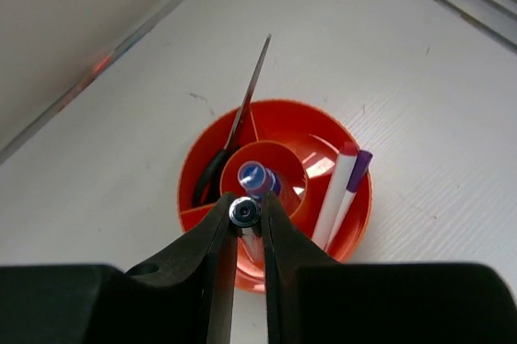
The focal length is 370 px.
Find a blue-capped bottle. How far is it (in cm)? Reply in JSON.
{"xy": [256, 177], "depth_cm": 21.3}
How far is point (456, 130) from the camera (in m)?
0.353
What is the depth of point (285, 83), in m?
0.406
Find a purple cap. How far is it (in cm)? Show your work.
Location: (365, 156)
Opposite edges: (351, 191), (367, 150)
Span in the image = √((367 - 351)² + (191 - 150)²) = 44 px
Real span ≈ 3.1 cm
Distance = focal length × real span / span in the image = 370 × 3.1 / 44 = 26.1 cm
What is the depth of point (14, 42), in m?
0.395
